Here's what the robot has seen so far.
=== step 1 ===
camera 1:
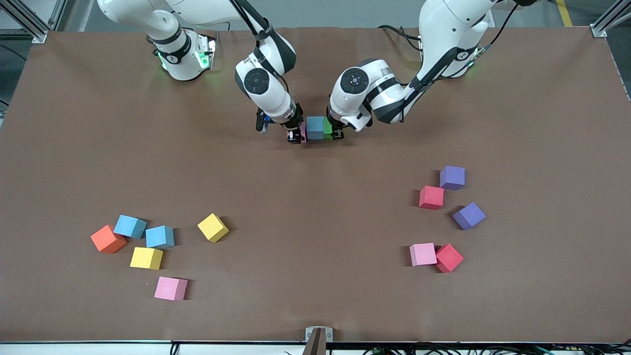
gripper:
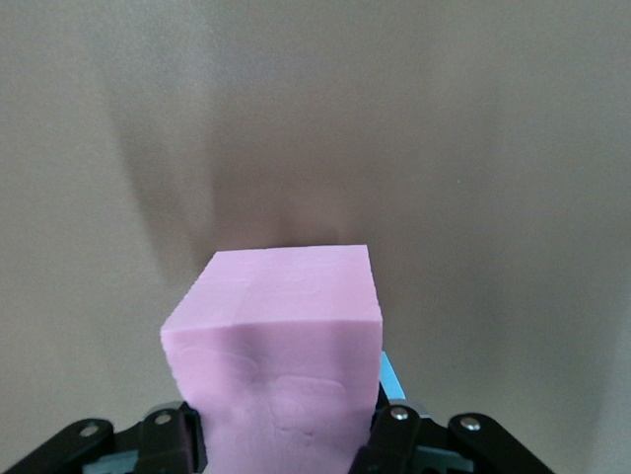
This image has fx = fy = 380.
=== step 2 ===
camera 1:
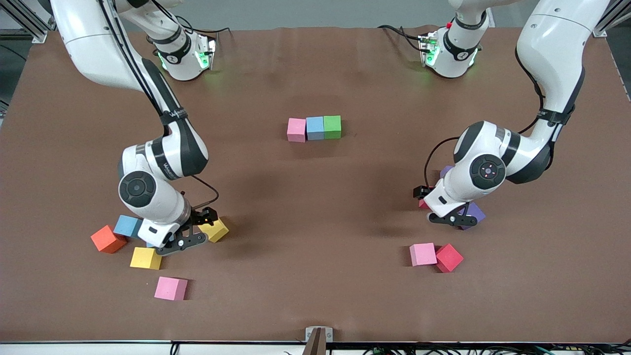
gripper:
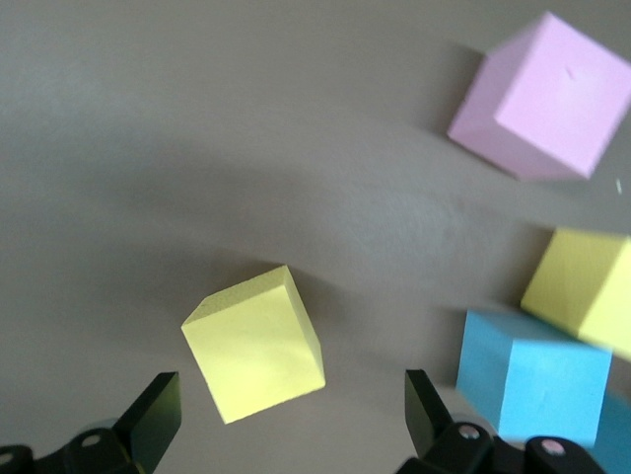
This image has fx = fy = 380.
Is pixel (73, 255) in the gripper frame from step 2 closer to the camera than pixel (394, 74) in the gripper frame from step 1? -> No
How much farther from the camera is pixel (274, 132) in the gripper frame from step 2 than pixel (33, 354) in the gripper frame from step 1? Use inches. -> 3.3in
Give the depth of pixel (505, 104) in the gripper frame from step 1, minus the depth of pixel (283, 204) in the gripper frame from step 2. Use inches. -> -4.2in
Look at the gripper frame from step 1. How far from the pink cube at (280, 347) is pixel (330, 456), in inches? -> Roughly 1.8in
